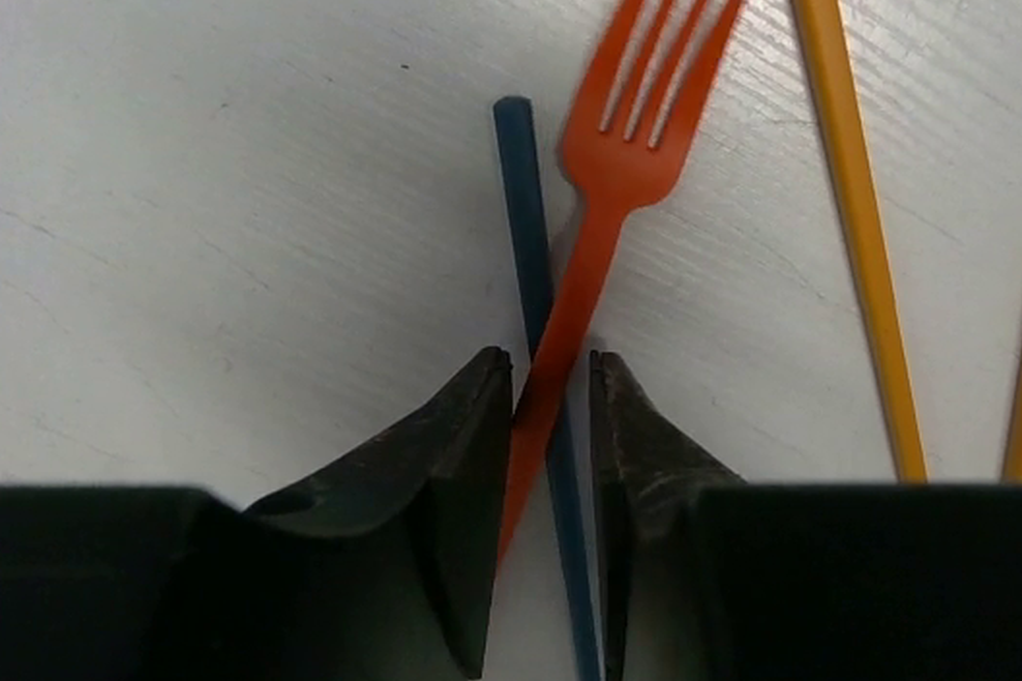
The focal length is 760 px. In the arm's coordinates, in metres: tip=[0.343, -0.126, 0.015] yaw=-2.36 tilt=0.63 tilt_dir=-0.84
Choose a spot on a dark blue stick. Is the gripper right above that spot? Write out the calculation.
Dark blue stick: pixel (515, 120)
Where the gripper would land: (548, 364)
Error right in the picture ~ -0.006 m
Error up in the picture ~ 0.047 m
Picture right, in the arm's axes = (cos(yaw), sin(yaw)) = (cos(-2.36), sin(-2.36)) = (-0.710, -0.704)
Picture up, in the arm's axes = (-sin(yaw), cos(yaw)) = (0.704, -0.710)
Move = error right * picture right + error up * picture up = -0.006 * (-0.710, -0.704) + 0.047 * (0.704, -0.710) = (0.037, -0.029) m
Target = tip + move = (0.343, -0.126) + (0.037, -0.029) = (0.380, -0.155) m
Length of the move = sqrt(0.037**2 + (-0.029)**2) = 0.047 m
Lined up (within 0.02 m)? 0.047 >= 0.02, so no
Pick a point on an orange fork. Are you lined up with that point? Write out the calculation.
Orange fork: pixel (622, 163)
Where the gripper would land: (548, 364)
Error right in the picture ~ 0.014 m
Error up in the picture ~ 0.040 m
Picture right, in the arm's axes = (cos(yaw), sin(yaw)) = (cos(-2.36), sin(-2.36)) = (-0.710, -0.704)
Picture up, in the arm's axes = (-sin(yaw), cos(yaw)) = (0.704, -0.710)
Move = error right * picture right + error up * picture up = 0.014 * (-0.710, -0.704) + 0.040 * (0.704, -0.710) = (0.018, -0.038) m
Target = tip + move = (0.343, -0.126) + (0.018, -0.038) = (0.361, -0.164) m
Length of the move = sqrt(0.018**2 + (-0.038)**2) = 0.042 m
Lined up (within 0.02 m)? 0.042 >= 0.02, so no
